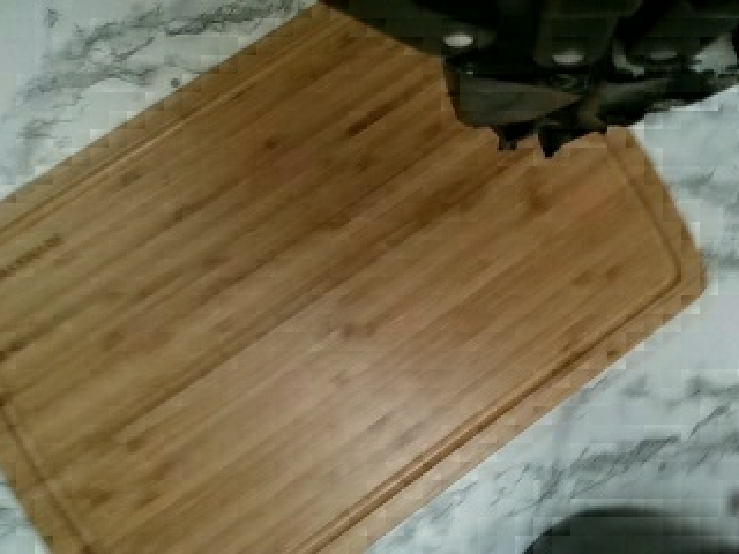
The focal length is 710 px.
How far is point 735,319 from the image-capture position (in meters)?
0.453

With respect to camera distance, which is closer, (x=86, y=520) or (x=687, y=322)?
(x=86, y=520)

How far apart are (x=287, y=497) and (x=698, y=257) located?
11.48 inches

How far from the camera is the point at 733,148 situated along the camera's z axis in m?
0.470

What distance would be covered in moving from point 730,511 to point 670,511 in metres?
0.039

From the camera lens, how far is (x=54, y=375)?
1.406 feet

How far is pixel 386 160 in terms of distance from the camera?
1.473ft

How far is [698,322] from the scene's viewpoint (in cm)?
45.2

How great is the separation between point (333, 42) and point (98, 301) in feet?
0.714

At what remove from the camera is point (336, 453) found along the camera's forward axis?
1.377 ft

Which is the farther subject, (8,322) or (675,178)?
(675,178)

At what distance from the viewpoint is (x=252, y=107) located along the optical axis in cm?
45.5

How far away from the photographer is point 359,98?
456 millimetres

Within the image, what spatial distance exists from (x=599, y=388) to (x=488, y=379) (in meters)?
0.077

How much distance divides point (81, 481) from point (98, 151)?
198 millimetres

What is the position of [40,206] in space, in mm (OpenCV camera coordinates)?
(-201, -43, 448)

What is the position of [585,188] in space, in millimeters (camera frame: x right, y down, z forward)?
(137, -57, 447)

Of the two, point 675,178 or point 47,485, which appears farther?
point 675,178

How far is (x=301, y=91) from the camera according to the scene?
1.498ft

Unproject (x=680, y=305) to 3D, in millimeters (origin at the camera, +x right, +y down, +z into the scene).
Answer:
(194, 18, 437)

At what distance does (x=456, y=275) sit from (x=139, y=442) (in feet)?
0.689
